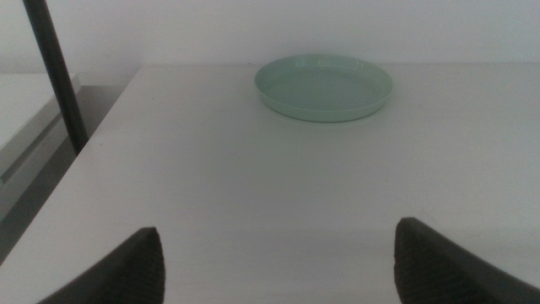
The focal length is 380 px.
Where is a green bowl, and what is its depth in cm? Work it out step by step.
Location: (319, 88)
Edges: (257, 88), (391, 88)
Size in pixels = 391 - 257 = 134 px
True size ≈ 18.1 cm
Depth = focal length × true size / size in pixels = 380 × 18.1 / 134 = 51.3 cm
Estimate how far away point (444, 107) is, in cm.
49.7
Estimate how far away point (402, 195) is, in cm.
35.2
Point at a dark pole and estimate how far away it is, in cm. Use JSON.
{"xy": [51, 59], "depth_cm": 38.3}
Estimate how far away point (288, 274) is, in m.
0.279
